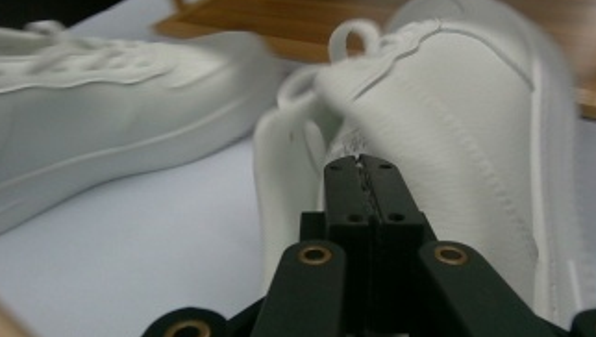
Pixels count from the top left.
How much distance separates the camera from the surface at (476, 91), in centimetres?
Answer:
15.4 cm, roughly.
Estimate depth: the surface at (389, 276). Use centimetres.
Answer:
About 7.8 cm from the camera.
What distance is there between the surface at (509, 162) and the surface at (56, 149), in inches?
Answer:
Straight line: 10.4 in.
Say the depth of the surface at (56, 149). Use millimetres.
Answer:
Close to 269 mm.
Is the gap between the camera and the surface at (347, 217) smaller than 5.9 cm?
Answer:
No.
